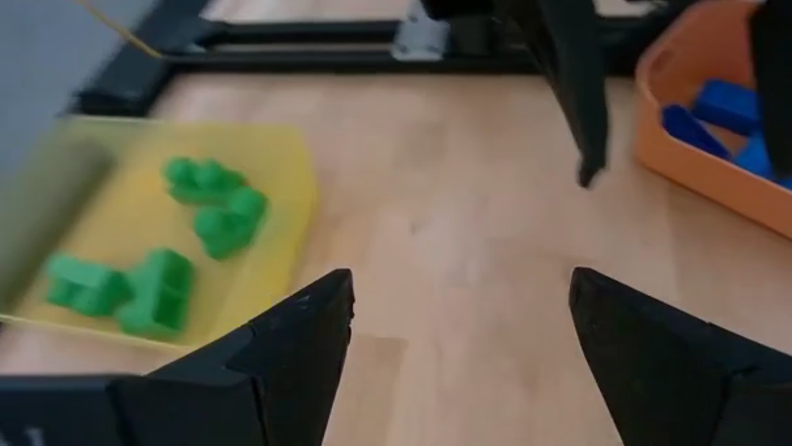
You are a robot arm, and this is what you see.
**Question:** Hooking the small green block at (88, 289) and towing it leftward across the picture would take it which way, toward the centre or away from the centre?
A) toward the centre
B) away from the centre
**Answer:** B

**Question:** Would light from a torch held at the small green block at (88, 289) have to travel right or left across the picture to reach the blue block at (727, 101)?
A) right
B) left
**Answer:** A

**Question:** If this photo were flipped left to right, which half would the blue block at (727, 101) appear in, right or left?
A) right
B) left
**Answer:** B

